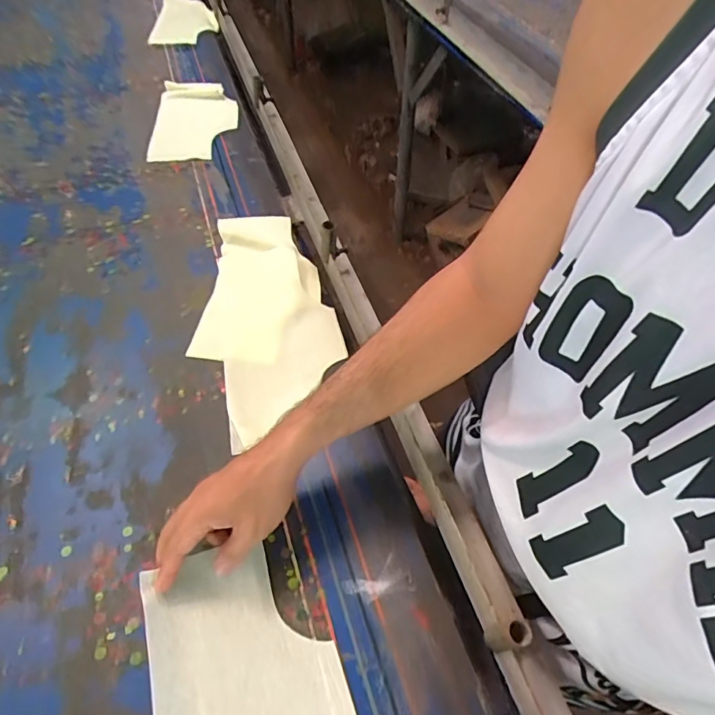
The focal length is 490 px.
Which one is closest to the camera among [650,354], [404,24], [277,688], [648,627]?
[650,354]

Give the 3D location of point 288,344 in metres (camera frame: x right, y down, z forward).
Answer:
(-0.090, -0.017, 0.629)

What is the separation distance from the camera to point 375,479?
535 millimetres

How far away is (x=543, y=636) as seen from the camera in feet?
1.58

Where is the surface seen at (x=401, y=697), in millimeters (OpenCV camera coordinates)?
(36, 284, 404)

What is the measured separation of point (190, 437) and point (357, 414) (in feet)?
0.72

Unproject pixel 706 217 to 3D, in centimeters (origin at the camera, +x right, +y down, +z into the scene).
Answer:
(14.3, -5.8, 19.9)

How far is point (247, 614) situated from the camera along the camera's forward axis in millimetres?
434

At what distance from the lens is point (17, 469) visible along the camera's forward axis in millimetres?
515

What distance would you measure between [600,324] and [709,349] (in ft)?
0.19

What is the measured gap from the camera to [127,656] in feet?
1.37

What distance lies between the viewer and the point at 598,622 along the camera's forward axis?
33.4 centimetres

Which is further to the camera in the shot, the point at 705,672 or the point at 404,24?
the point at 404,24

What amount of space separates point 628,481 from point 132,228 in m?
0.73

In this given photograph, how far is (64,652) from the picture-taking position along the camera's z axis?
16.56 inches

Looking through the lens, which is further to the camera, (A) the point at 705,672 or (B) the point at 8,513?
(B) the point at 8,513

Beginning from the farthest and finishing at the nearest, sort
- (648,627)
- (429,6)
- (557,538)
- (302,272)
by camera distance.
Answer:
1. (429,6)
2. (302,272)
3. (557,538)
4. (648,627)

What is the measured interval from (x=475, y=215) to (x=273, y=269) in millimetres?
1330

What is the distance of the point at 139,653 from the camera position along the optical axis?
42.0cm

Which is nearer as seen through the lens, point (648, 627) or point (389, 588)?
point (648, 627)

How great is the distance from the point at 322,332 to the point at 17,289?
16.71 inches

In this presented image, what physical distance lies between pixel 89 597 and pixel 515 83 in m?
1.13

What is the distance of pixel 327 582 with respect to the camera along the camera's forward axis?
1.493 feet
